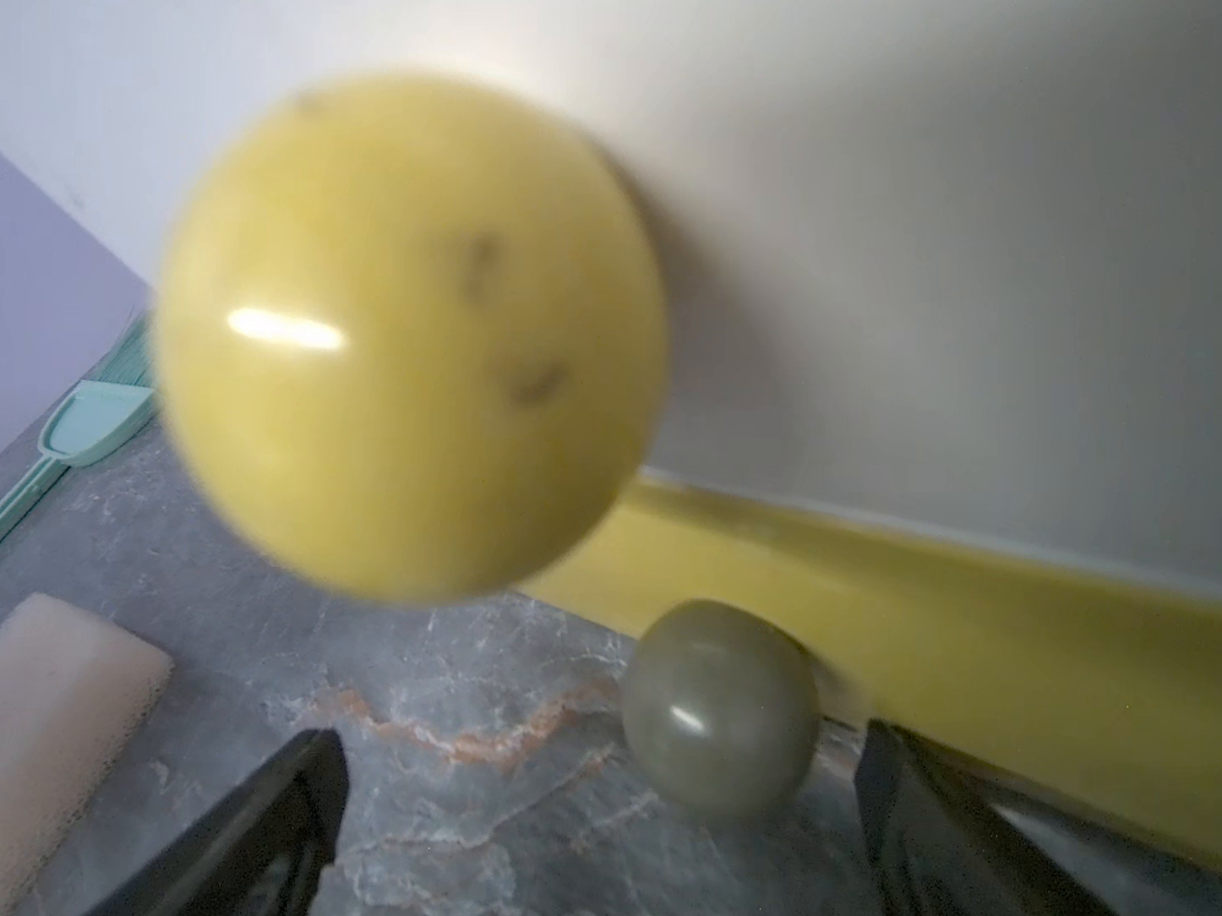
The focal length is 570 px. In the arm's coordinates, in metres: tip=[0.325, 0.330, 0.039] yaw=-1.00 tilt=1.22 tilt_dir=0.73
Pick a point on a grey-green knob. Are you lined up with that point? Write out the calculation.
Grey-green knob: pixel (720, 722)
Where the gripper would land, going straight down: (648, 803)
Offset right in the picture: about 0.024 m
Offset up in the picture: about 0.001 m
Picture right, in the arm's axes = (cos(yaw), sin(yaw)) = (cos(-1.00), sin(-1.00)) = (0.540, -0.841)
Picture up, in the arm's axes = (-sin(yaw), cos(yaw)) = (0.841, 0.540)
Move = offset right * picture right + offset up * picture up = 0.024 * (0.540, -0.841) + 0.001 * (0.841, 0.540) = (0.014, -0.020) m
Goal = tip + move = (0.325, 0.330) + (0.014, -0.020) = (0.339, 0.310) m
Distance to move = sqrt(0.014^2 + (-0.020)^2) = 0.024 m
Lined up (within 0.02 m)? 0.024 >= 0.02, so no
